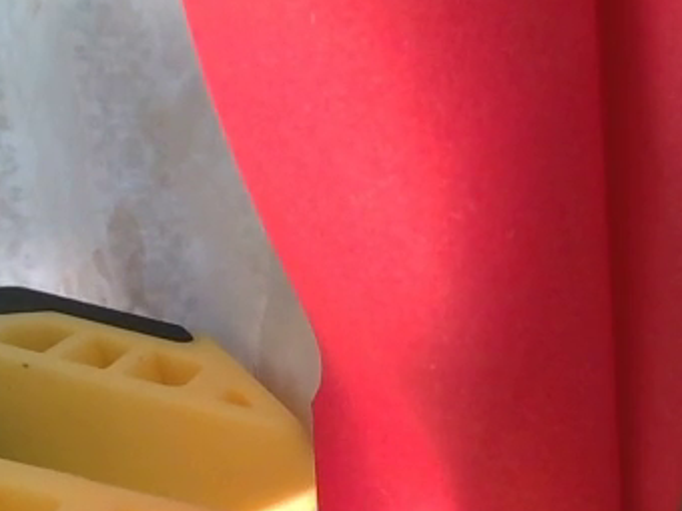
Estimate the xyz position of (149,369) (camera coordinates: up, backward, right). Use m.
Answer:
(-0.019, -0.131, -0.030)

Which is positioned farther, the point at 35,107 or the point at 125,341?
the point at 35,107

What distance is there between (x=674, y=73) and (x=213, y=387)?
3.33 inches

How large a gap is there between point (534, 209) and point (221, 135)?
0.251ft

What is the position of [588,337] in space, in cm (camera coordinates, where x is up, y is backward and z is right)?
(-0.8, -7.4, 2.4)

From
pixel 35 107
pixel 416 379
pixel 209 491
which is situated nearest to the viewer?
pixel 416 379

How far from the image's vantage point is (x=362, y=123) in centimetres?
9.3

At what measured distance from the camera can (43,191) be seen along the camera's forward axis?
0.245 m

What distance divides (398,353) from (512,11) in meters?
0.041

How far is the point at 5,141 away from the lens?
0.276 metres

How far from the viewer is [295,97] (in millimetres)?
104

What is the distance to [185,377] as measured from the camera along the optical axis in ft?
0.432

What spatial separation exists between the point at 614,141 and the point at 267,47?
52mm

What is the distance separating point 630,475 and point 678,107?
35 millimetres

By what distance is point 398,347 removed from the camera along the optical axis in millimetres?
94

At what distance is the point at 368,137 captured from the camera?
9.3cm

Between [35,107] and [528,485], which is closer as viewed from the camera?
[528,485]

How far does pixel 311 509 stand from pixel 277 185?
47mm

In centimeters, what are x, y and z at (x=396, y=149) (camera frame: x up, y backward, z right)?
(1.2, -8.9, 0.6)

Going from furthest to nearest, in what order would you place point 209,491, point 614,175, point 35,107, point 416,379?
point 35,107, point 209,491, point 416,379, point 614,175

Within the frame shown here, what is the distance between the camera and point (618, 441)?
0.243 ft

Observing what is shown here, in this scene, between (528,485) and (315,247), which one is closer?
(528,485)

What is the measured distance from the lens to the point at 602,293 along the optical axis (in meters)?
0.073
